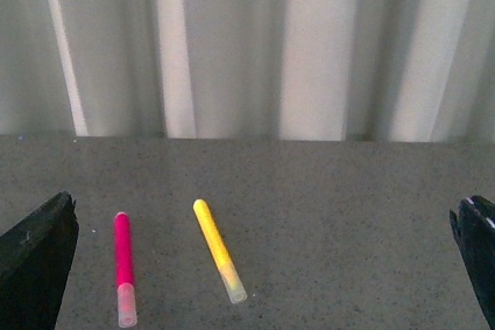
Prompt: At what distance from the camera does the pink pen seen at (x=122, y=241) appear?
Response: 46.9 centimeters

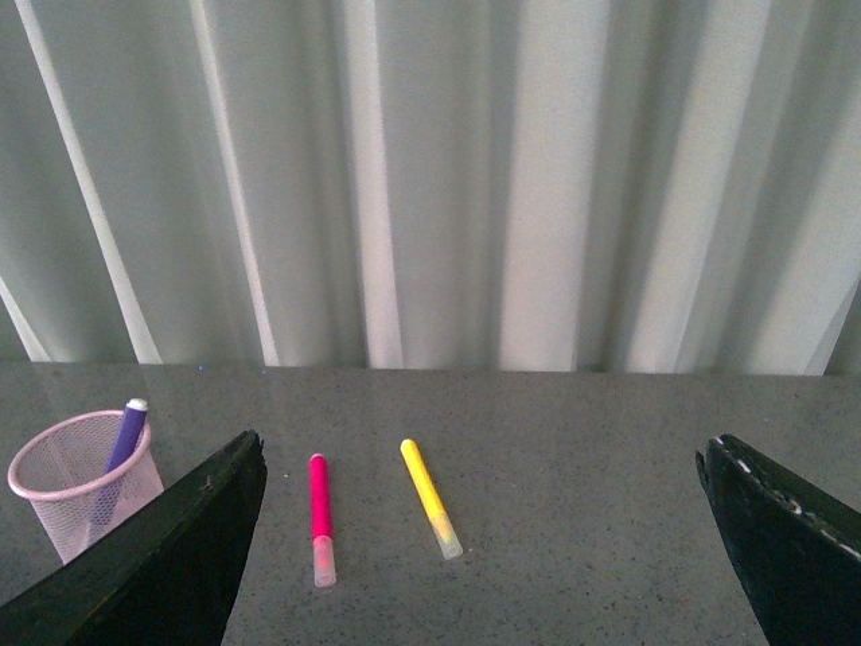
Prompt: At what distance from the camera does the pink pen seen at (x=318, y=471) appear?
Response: 48.9 centimeters

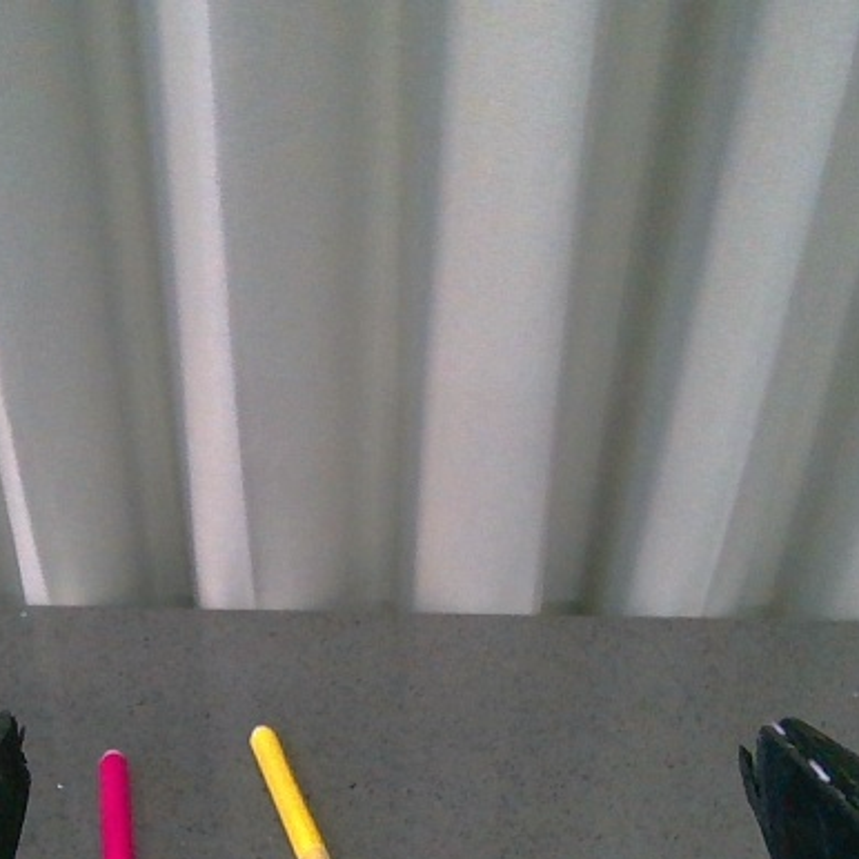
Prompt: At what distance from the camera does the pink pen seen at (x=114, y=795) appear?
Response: 47.7 centimeters

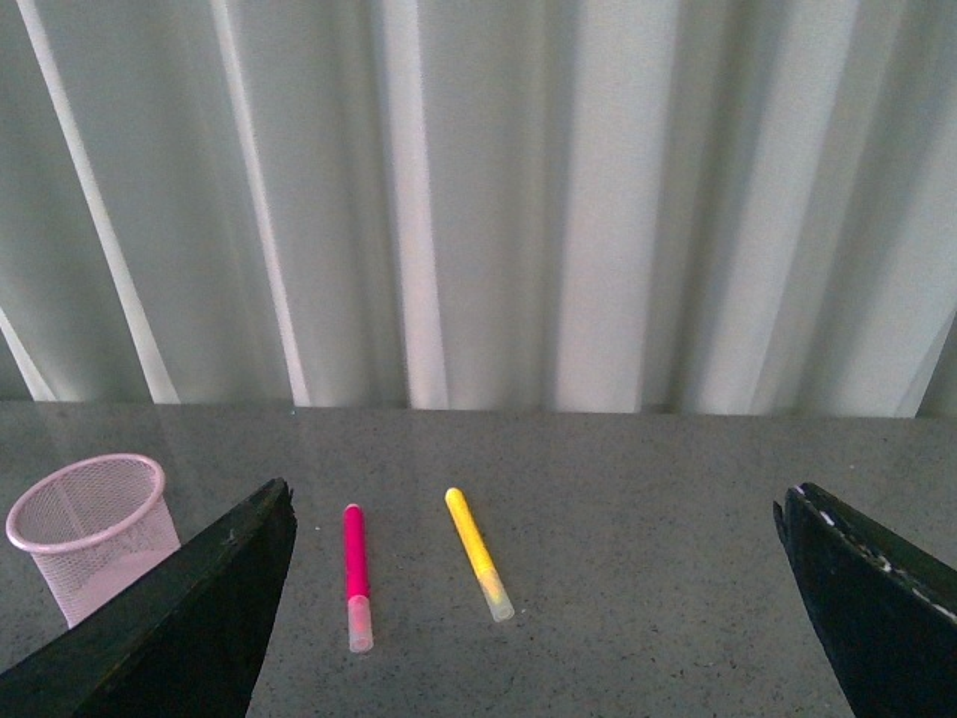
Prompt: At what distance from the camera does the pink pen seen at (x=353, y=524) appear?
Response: 48.7 centimeters

